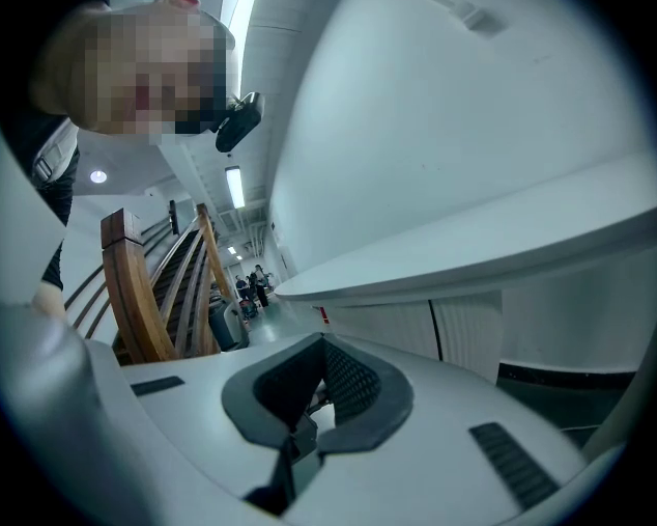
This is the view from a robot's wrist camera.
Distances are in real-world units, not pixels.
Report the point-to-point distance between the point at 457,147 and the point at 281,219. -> 253 centimeters.
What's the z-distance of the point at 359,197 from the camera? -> 88 centimeters.
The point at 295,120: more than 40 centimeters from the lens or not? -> Yes.
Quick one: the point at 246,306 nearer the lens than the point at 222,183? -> No.
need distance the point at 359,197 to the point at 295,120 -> 105 centimeters.
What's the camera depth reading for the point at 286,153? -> 151 centimeters.
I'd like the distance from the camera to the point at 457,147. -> 36 centimeters.
